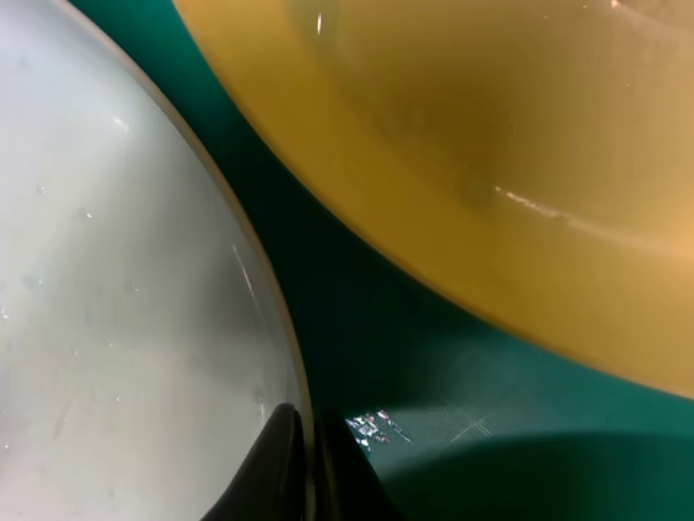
distance from camera to point (320, 223) (cm) = 8.7
camera range to point (123, 49) (cm) = 8.4
point (185, 408) distance to camera (cm) = 10.6
camera-to-point (590, 135) distance (cm) = 7.6
depth to point (99, 57) (cm) = 8.7
point (304, 219) camera distance (cm) = 8.8
